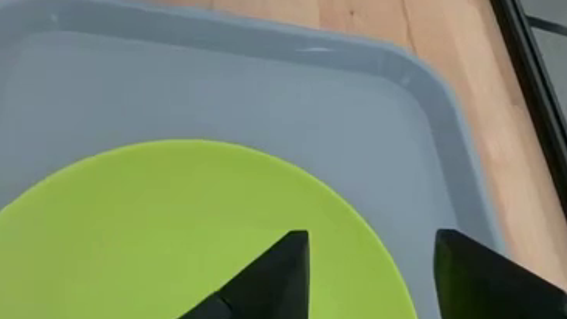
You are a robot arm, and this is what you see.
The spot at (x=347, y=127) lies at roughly fifteen inches from the camera.
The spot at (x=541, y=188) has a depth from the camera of sixteen inches.
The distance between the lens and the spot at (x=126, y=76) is thirteen inches.
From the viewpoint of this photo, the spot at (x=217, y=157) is twelve inches away.
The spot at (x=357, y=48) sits sixteen inches from the camera.
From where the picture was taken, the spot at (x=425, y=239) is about fourteen inches away.
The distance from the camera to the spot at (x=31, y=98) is twelve inches.
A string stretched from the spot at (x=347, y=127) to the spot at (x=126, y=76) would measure six inches.
